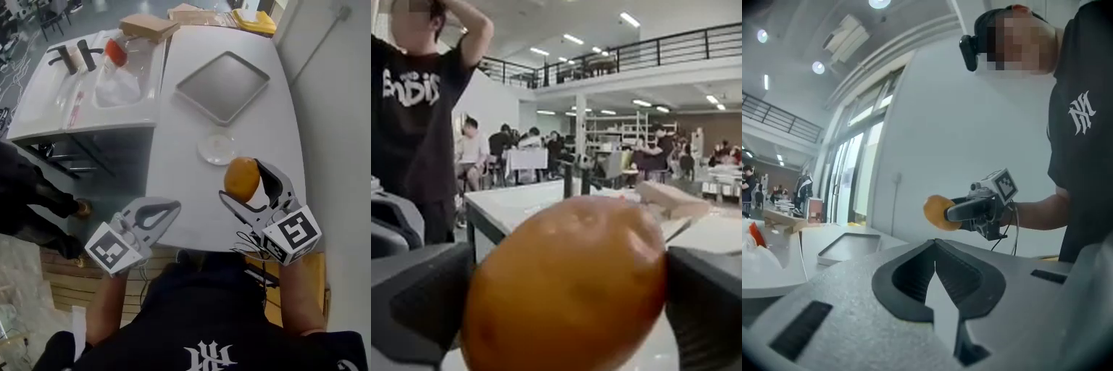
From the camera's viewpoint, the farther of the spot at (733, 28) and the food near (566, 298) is the spot at (733, 28).
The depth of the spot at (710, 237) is 28.6 inches.
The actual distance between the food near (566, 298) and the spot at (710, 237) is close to 33.7 inches.
